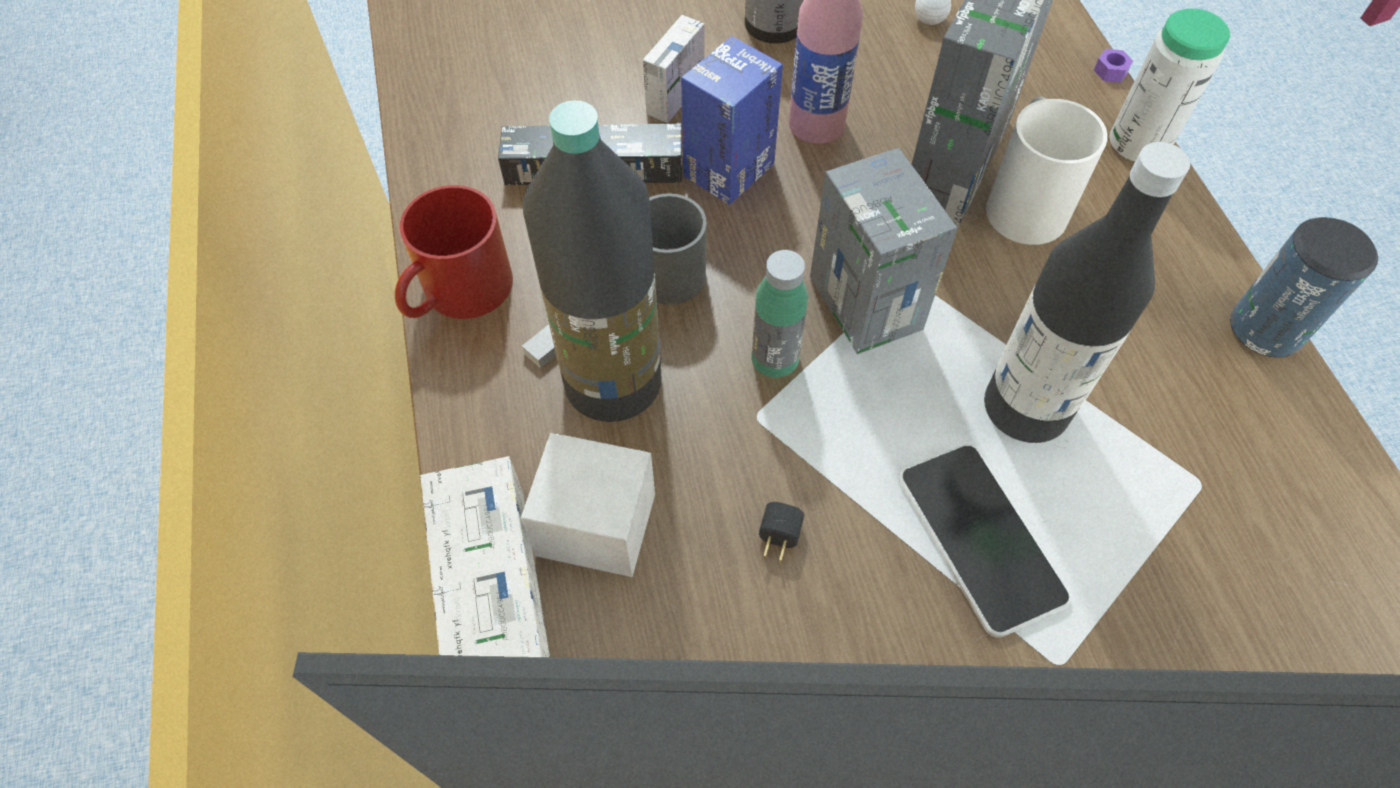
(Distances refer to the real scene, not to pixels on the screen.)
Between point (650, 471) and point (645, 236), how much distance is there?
191 mm

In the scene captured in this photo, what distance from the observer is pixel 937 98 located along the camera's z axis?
85.9 cm

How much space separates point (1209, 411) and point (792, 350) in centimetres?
37.1

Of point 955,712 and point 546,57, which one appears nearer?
point 955,712

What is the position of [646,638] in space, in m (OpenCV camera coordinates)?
(-0.041, 0.189, 0.763)

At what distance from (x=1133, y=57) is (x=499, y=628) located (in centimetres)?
186.7

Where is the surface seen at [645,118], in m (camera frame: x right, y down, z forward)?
(-0.058, -0.293, 1.052)

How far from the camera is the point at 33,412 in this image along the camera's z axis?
158.9 centimetres

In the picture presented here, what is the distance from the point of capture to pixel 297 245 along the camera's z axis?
101.5cm

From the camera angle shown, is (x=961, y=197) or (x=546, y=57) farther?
(x=546, y=57)

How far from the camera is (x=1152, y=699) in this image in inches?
12.61

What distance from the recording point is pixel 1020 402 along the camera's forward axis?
2.652 ft

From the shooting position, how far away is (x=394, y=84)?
3.542 feet

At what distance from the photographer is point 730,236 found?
968mm

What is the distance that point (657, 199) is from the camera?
2.936 feet

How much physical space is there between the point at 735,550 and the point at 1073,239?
348 mm
